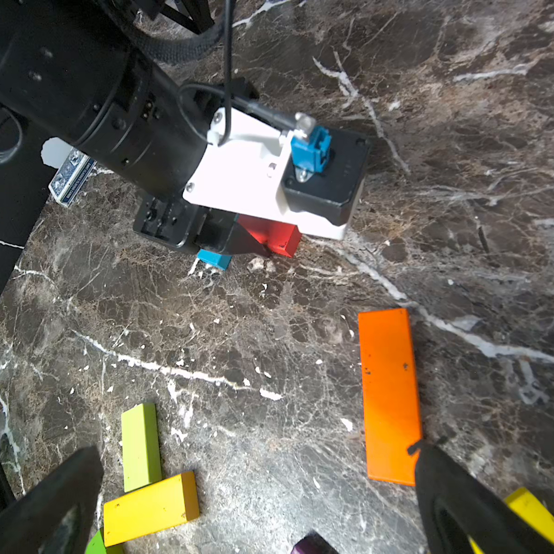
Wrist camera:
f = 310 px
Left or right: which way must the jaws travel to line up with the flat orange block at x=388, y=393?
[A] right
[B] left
A
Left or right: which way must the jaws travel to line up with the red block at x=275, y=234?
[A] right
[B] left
A
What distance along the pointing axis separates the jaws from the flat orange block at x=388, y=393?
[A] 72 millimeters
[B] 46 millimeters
A
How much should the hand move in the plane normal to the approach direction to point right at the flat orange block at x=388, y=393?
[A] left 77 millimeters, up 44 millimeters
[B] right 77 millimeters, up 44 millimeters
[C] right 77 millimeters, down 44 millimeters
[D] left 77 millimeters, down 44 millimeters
C
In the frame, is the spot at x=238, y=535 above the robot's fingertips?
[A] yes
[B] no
B
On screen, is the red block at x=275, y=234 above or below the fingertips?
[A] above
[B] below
A
